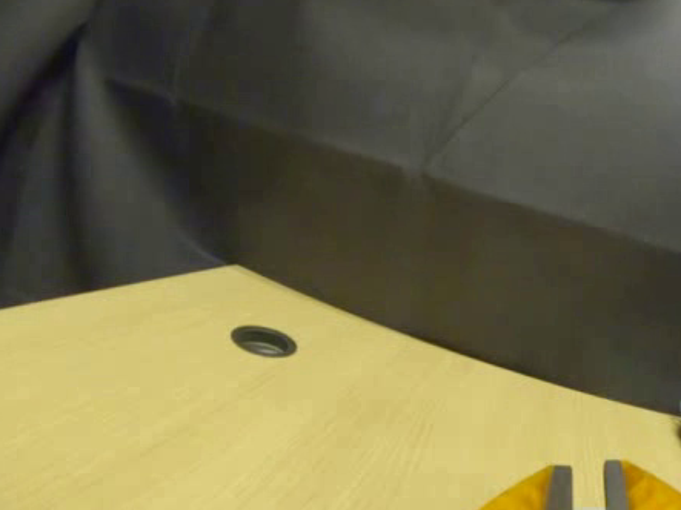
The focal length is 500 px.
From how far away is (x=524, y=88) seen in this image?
1.466ft

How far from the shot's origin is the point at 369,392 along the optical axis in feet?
1.285

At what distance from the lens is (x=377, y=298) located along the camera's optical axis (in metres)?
0.540

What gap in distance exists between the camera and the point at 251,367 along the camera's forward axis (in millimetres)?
388

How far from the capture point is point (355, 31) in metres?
0.502

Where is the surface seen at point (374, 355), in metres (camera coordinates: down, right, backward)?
(0.108, 0.029, -0.471)

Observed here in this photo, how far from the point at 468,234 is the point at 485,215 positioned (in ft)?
0.090

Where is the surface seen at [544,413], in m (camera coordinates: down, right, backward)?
(0.169, 0.176, -0.401)

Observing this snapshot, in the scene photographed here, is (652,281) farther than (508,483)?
Yes

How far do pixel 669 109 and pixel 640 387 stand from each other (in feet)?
1.143

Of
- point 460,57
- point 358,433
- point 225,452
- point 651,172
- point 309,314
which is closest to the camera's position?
point 225,452

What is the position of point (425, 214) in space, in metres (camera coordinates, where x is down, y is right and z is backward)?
(-0.047, 0.086, -0.497)

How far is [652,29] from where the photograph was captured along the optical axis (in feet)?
1.290

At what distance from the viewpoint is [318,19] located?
1.693 feet

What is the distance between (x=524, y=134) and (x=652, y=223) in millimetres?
168

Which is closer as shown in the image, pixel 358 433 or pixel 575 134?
pixel 358 433

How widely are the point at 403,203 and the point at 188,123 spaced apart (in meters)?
0.307

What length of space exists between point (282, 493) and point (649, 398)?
0.416 metres

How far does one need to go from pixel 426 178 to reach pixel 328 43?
0.697ft

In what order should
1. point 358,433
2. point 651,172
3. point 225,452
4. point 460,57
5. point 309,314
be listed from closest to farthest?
point 225,452 → point 358,433 → point 651,172 → point 460,57 → point 309,314

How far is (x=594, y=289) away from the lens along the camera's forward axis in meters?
0.442

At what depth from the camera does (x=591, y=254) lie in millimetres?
439

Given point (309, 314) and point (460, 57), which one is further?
point (309, 314)
